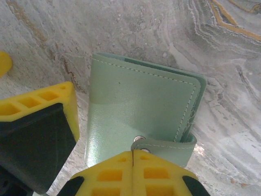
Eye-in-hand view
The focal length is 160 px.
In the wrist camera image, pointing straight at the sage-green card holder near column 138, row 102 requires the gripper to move up.
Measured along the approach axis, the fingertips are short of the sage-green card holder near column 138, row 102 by 2.7 centimetres.
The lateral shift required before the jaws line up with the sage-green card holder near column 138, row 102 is 0.4 centimetres right.
